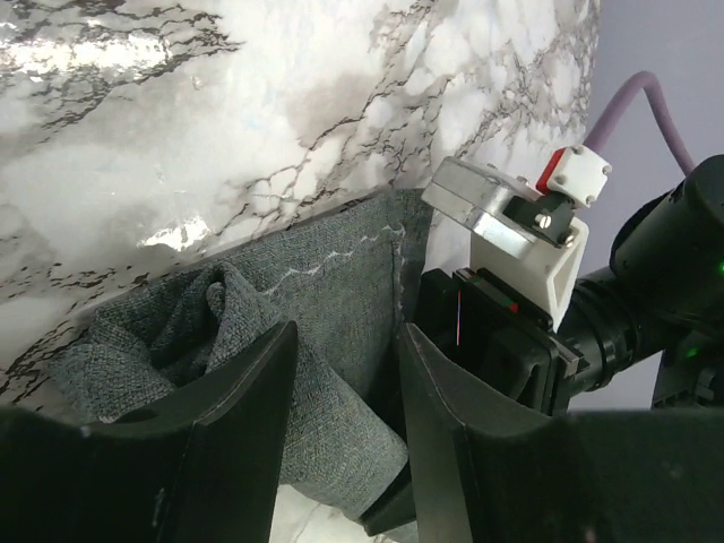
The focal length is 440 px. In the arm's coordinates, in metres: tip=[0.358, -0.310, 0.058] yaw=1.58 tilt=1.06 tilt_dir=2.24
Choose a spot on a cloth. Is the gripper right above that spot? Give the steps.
Cloth: pixel (341, 274)
Spot straight below the gripper: (273, 310)
Offset right in the image ~ 0.043 m
Offset up in the image ~ 0.004 m
Image right, in the arm's axes = (cos(yaw), sin(yaw)) = (cos(1.58), sin(1.58)) = (-0.009, 1.000)
Image up, in the arm's axes = (-sin(yaw), cos(yaw)) = (-1.000, -0.009)
Move = offset right * image right + offset up * image up = 0.043 * (-0.009, 1.000) + 0.004 * (-1.000, -0.009) = (-0.004, 0.043) m
New position = tip + move = (0.358, -0.310) + (-0.004, 0.043) = (0.354, -0.267) m
Length of the move = sqrt((-0.004)**2 + 0.043**2) = 0.043 m
Lined up (within 0.02 m)? 0.043 >= 0.02, so no
